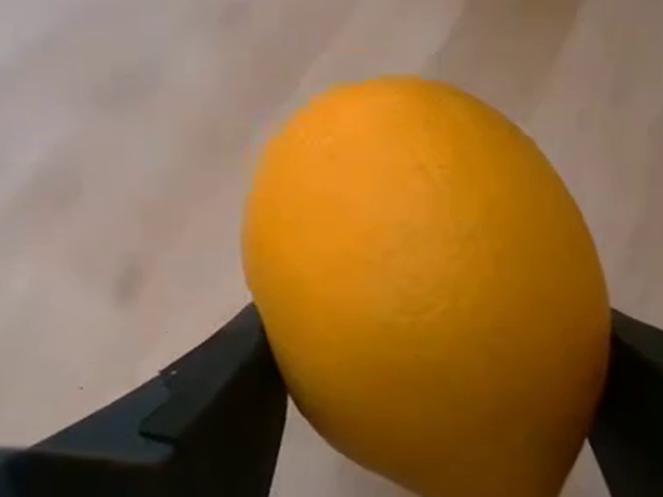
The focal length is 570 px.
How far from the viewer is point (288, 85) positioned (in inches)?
9.53

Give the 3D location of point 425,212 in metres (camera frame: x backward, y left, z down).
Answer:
(-0.072, -0.012, -0.005)

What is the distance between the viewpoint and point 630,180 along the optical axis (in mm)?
193

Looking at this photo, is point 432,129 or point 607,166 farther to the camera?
point 607,166

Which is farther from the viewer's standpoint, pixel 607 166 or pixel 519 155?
pixel 607 166

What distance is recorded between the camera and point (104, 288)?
0.673 feet

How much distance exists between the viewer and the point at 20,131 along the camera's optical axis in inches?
9.94

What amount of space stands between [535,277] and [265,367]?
1.66 inches

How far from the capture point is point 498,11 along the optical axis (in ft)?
0.805

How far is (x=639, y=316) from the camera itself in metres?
0.169

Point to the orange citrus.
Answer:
(422, 288)

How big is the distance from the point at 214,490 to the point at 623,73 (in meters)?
0.219

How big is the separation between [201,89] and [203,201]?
0.199 ft

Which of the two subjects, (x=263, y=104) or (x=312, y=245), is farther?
(x=263, y=104)

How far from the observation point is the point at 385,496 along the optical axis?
157 millimetres

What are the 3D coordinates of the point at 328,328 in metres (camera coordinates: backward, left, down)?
(-0.075, 0.000, 0.010)

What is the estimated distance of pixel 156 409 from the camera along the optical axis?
0.068 m
